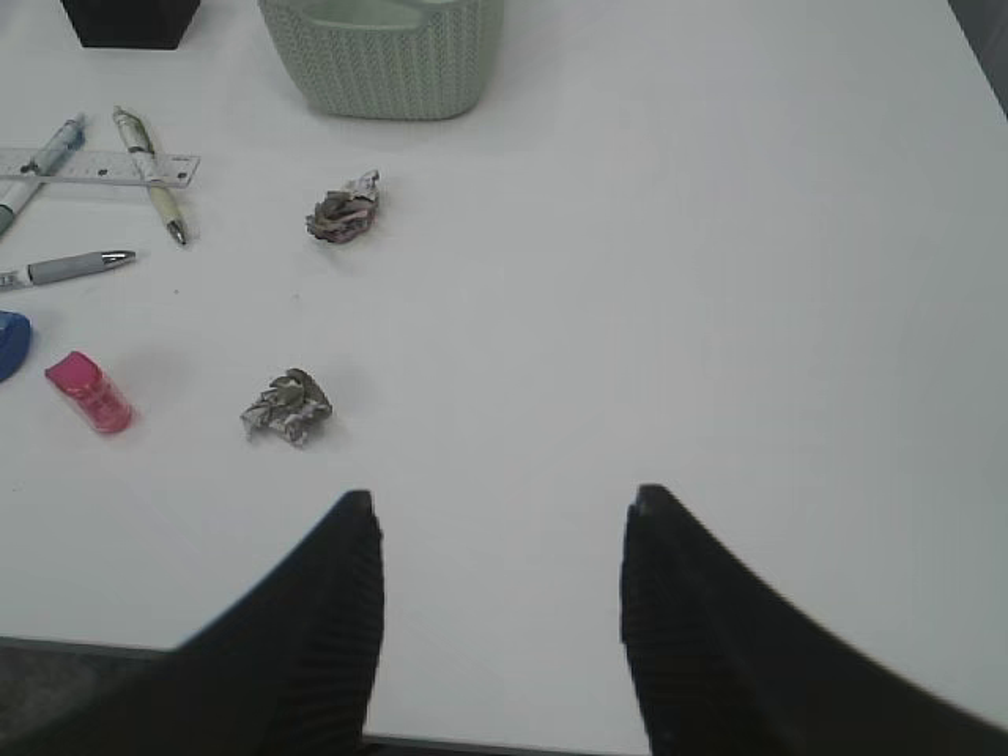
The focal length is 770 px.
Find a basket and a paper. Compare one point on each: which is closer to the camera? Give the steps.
Basket: at (386, 63), depth ≈ 47.8 cm
Paper: at (285, 405), depth ≈ 36.5 cm
Depths: 36.5 < 47.8
Closer: paper
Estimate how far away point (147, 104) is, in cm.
53.7
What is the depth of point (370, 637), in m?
0.107
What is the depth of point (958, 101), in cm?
52.8
